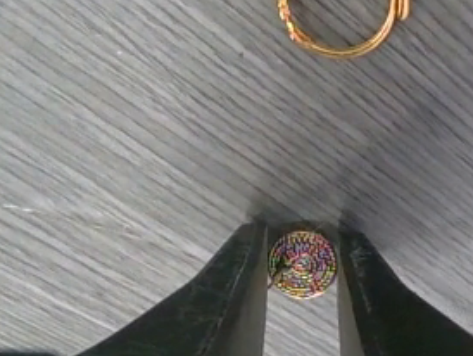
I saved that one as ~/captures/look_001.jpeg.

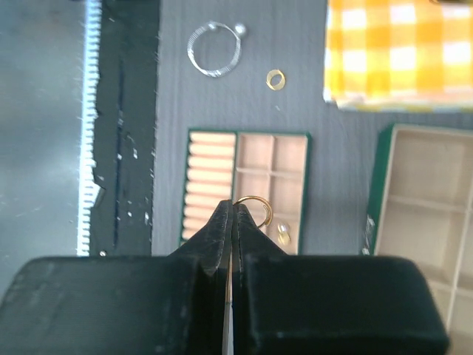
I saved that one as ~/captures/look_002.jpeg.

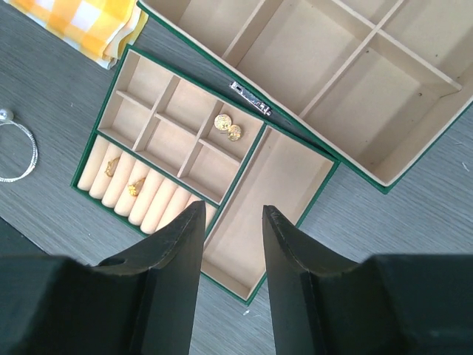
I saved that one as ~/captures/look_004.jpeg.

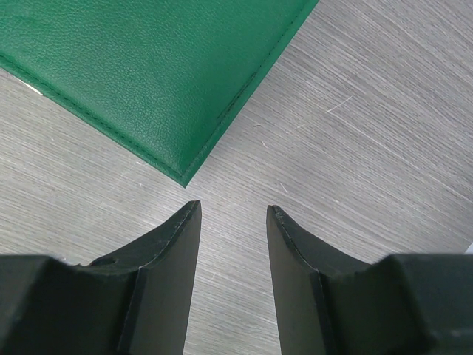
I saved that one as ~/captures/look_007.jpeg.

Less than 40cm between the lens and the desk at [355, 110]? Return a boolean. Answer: True
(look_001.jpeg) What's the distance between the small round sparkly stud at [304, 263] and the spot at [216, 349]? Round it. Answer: 7cm.
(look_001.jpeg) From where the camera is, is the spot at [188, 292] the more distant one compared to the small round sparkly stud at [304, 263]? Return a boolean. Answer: False
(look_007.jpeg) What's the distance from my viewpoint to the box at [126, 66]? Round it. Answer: 15cm.
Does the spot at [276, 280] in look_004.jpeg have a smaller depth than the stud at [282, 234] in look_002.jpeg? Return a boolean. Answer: True
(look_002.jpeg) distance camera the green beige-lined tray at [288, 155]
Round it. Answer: 36cm.
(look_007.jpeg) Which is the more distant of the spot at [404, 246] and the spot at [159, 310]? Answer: The spot at [404, 246].
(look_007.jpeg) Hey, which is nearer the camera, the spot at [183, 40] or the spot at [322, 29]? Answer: The spot at [183, 40].
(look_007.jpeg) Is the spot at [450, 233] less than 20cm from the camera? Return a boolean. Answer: False
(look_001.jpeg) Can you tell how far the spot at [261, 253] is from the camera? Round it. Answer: 13cm.
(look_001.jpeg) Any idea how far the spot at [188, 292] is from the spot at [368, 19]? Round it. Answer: 5cm.
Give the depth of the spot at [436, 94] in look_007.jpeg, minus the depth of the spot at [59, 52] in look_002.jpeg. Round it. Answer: -17cm.
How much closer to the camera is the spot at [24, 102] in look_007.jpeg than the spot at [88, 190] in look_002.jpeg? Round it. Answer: 21cm.
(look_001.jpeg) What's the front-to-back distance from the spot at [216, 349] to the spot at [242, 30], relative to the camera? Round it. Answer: 4cm.
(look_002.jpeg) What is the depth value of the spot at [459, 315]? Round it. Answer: 31cm.
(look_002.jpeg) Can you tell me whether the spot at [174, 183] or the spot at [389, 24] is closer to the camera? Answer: The spot at [389, 24].
